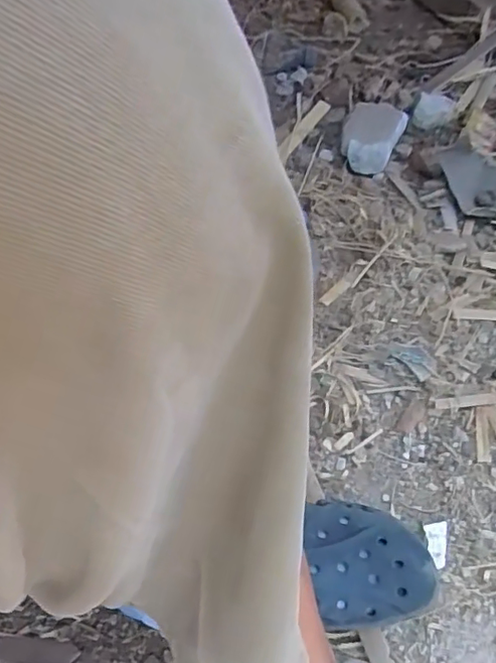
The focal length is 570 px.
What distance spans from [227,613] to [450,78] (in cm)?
100.7

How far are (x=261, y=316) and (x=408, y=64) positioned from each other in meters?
1.057

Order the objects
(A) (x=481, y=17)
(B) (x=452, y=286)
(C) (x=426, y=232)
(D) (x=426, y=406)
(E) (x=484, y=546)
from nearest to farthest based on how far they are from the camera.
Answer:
(E) (x=484, y=546) < (D) (x=426, y=406) < (B) (x=452, y=286) < (C) (x=426, y=232) < (A) (x=481, y=17)

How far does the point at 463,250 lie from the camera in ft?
2.540

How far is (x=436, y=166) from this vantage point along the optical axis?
877mm

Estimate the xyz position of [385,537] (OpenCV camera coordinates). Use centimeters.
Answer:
(11.9, 17.9, 46.9)

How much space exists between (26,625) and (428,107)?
0.935 metres

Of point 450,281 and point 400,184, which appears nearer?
point 450,281

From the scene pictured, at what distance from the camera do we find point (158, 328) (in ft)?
0.294

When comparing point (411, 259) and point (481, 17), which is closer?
point (411, 259)

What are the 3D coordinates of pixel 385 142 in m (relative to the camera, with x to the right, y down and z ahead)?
(0.200, -0.267, 0.873)

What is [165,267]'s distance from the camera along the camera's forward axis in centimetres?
8.4

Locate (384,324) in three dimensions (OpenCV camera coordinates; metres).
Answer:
(0.169, -0.004, 0.707)

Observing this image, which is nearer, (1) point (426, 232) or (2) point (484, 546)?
(2) point (484, 546)

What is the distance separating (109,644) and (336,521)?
241mm

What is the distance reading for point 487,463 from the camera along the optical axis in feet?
1.944

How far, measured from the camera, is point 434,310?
704 millimetres

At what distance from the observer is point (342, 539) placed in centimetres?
46.9

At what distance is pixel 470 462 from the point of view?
1.954ft

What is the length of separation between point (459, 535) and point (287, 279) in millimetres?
518

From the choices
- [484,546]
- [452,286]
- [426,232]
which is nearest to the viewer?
[484,546]

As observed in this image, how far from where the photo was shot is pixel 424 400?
0.645 meters

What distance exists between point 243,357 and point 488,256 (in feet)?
2.312
